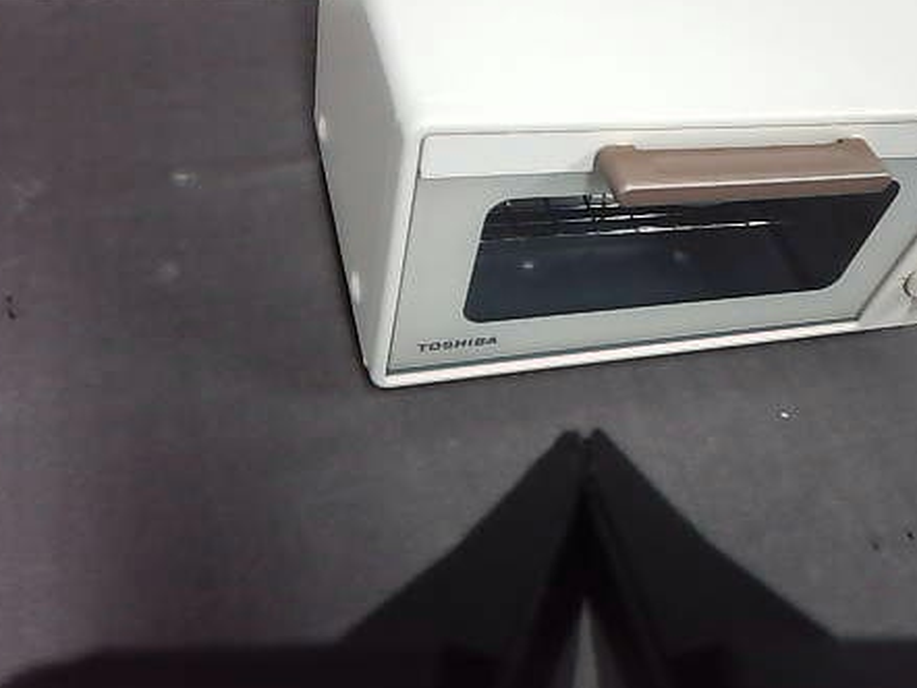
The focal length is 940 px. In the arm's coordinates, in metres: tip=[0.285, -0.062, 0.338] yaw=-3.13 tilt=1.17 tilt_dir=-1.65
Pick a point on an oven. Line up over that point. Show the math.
Oven: at (671, 127)
Spot straight below the gripper: below the image
Offset right in the image ≈ 0.062 m
Offset up in the image ≈ 0.255 m
Image right, in the arm's axes = (cos(yaw), sin(yaw)) = (cos(-3.13), sin(-3.13)) = (-1.000, -0.012)
Image up, in the arm's axes = (-sin(yaw), cos(yaw)) = (0.012, -1.000)
Move = offset right × image right + offset up × image up = 0.062 × (-1.000, -0.012) + 0.255 × (0.012, -1.000) = (-0.059, -0.256) m
New position = tip + move = (0.285, -0.062) + (-0.059, -0.256) = (0.226, -0.318) m
Length of the move = √((-0.059)² + (-0.256)²) = 0.263 m
Already lined up (within 0.02 m)? 0.263 ≥ 0.02, so no
